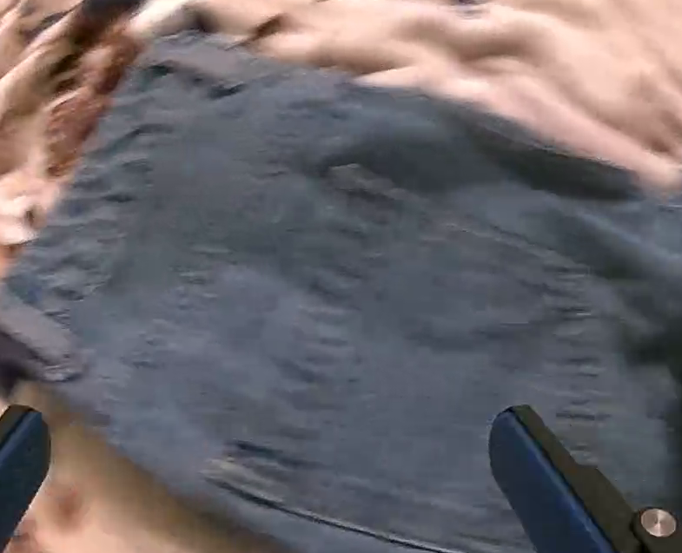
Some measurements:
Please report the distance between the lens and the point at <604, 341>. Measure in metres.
The camera is 0.224 metres from the point at <604, 341>.

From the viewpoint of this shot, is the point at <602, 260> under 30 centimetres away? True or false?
true

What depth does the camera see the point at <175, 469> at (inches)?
About 7.4 inches.

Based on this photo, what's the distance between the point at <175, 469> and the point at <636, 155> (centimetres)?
Approximately 27.0 centimetres.

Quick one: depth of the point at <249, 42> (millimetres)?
270 millimetres, roughly.

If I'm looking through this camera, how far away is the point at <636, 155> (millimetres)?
Roughly 251 millimetres.

